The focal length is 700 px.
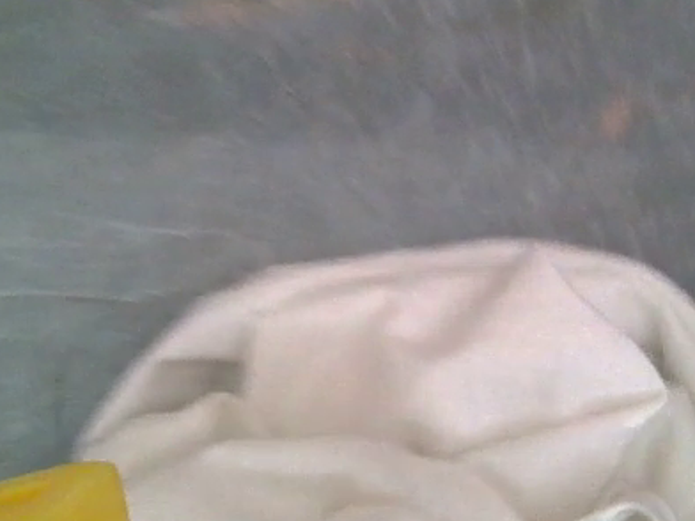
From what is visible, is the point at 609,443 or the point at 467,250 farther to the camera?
the point at 467,250

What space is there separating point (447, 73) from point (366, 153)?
4.7cm

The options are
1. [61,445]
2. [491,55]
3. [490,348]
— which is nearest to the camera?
[490,348]

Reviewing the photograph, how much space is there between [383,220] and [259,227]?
4.6cm

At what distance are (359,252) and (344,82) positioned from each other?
2.57 inches

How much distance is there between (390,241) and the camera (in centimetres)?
26.3

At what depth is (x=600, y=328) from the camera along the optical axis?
20.1cm

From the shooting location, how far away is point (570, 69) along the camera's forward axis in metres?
0.28

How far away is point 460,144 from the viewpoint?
0.885 feet

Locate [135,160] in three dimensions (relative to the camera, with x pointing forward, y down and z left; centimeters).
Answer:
(25.2, -3.6, 7.4)

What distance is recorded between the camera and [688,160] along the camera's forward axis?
28.5 cm

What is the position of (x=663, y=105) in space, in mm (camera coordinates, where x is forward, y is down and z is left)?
(285, -67, -136)

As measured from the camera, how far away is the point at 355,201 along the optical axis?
26.2 cm

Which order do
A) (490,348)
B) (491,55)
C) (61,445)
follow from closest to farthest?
(490,348) → (61,445) → (491,55)

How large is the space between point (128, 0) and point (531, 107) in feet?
0.52

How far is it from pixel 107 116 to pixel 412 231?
0.12m

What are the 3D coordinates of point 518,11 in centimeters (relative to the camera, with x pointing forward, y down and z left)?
(27.7, -10.3, -7.1)

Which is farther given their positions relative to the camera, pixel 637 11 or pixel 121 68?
pixel 637 11

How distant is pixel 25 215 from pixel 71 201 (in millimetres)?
15

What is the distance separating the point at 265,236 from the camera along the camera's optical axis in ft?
0.84

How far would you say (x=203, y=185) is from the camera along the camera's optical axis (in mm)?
254

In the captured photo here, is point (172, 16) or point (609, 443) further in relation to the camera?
point (172, 16)

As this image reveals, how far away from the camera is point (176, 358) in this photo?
0.744ft
